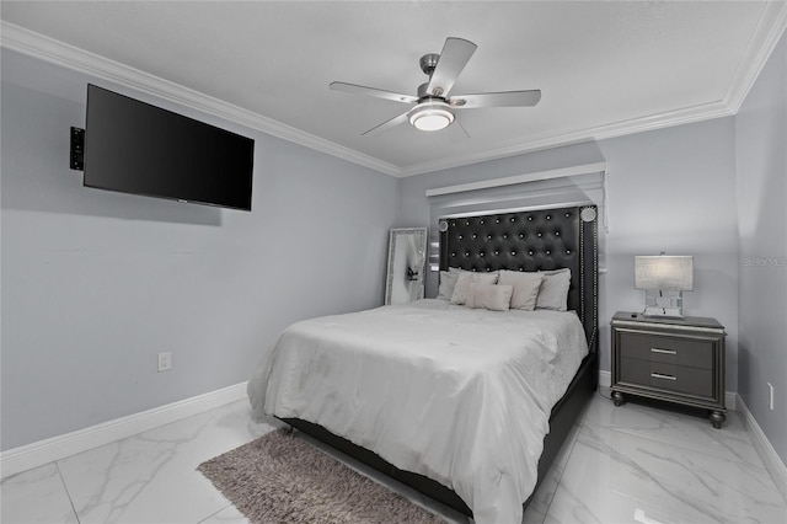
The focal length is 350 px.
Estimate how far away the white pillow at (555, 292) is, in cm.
303.9
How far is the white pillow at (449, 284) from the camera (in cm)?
367.0
